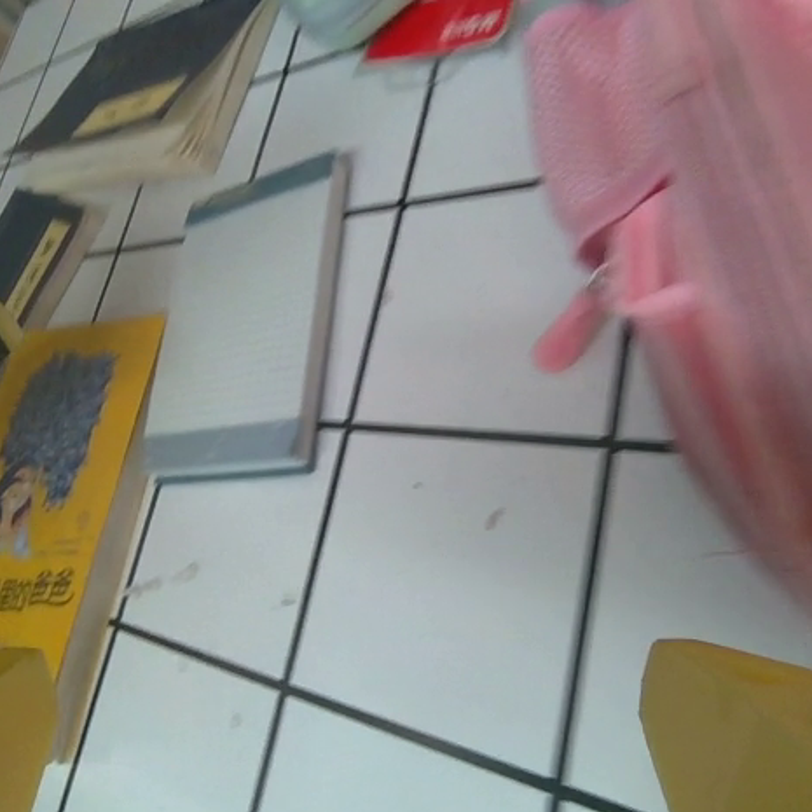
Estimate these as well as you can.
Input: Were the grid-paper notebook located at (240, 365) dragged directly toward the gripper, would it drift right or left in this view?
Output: right
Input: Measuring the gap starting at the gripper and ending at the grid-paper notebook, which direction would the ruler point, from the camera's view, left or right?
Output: left
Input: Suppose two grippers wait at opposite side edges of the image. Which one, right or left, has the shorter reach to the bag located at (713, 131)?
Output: right
